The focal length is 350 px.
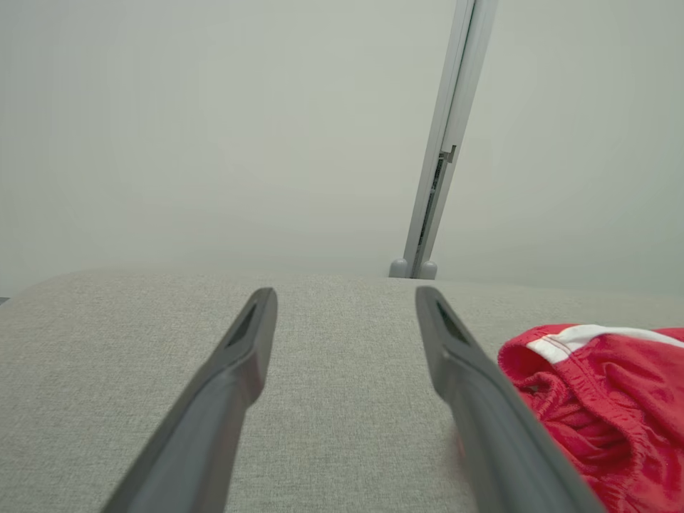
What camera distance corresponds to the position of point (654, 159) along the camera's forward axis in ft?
2.431

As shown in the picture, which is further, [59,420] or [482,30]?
[482,30]

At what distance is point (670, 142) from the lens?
2.382 feet

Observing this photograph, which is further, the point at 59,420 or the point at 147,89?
the point at 147,89

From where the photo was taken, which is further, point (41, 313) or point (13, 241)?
point (13, 241)

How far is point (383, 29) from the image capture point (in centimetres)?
61.9

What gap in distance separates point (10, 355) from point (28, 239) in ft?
2.031

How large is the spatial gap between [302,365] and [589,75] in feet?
2.556

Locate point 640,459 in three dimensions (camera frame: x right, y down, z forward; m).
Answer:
(0.179, 0.122, 0.190)

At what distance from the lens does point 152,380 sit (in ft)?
0.880

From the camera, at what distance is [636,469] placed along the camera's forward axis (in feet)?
0.621

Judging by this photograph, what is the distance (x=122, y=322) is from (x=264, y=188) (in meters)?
0.450

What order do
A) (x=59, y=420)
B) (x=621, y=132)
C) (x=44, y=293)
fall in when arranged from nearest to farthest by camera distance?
1. (x=59, y=420)
2. (x=44, y=293)
3. (x=621, y=132)

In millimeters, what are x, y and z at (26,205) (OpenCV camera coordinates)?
(-649, -105, 718)

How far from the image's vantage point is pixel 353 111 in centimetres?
67.5

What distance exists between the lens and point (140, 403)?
24.9 centimetres

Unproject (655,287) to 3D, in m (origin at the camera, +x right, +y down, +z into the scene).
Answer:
(0.853, 0.083, 0.892)

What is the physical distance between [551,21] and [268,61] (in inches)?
20.51

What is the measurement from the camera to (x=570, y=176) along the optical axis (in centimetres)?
75.1

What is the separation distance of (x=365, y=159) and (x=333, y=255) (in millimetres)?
225

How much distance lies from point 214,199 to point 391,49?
1.468 feet

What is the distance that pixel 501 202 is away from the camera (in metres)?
0.771

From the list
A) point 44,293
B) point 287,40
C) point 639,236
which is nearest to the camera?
point 44,293
